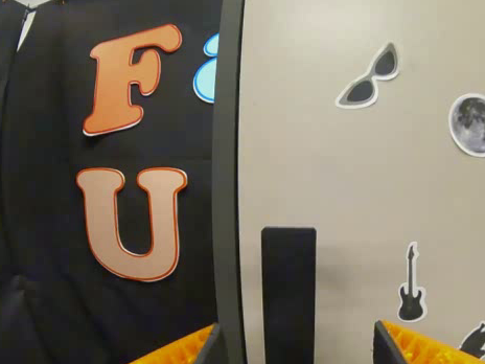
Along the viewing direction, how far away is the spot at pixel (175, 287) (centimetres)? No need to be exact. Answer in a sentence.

The estimated depth of the spot at pixel (175, 287) from the camera is 76 centimetres.

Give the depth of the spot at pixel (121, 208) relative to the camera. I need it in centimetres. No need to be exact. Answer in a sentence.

The spot at pixel (121, 208) lies at roughly 80 centimetres from the camera.

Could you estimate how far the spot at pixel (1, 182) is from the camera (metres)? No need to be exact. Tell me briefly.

The spot at pixel (1, 182) sits 0.83 metres from the camera.

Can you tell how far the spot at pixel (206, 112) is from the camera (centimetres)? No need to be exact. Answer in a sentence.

The spot at pixel (206, 112) has a depth from the camera of 77 centimetres.

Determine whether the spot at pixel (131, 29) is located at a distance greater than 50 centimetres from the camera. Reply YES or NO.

YES

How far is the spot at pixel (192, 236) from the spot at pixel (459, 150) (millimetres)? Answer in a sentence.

The spot at pixel (459, 150) lies at a distance from the spot at pixel (192, 236) of about 636 millimetres.

